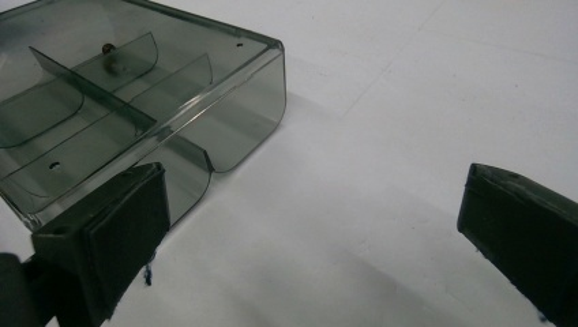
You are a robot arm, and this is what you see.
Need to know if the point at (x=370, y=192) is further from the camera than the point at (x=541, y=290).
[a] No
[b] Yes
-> b
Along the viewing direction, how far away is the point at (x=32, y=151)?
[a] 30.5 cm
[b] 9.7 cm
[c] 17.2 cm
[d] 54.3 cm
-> c
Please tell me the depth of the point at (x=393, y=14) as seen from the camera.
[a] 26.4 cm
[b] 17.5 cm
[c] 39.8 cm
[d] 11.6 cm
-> a
